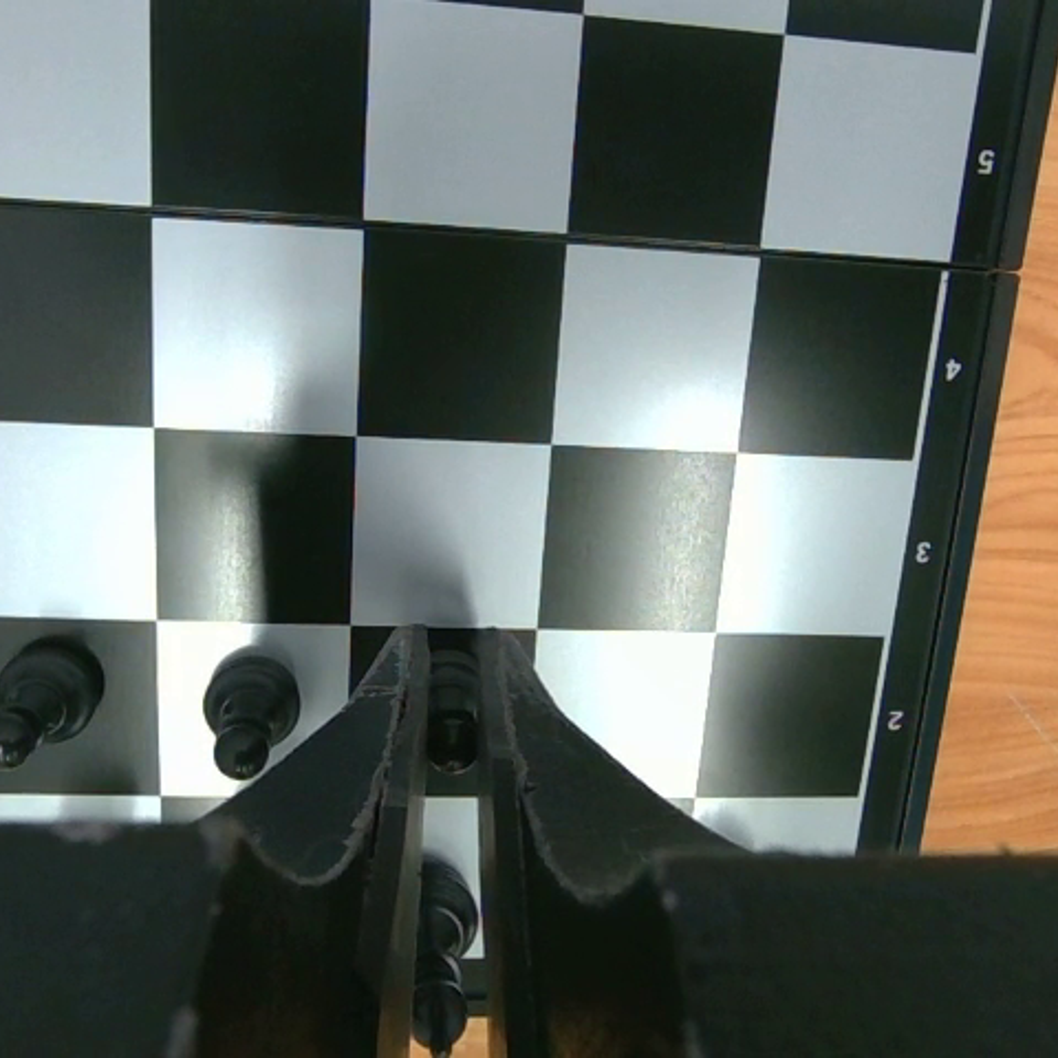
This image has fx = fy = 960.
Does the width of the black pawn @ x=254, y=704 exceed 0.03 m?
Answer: No
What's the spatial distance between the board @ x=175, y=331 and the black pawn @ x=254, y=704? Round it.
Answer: 0.06 m
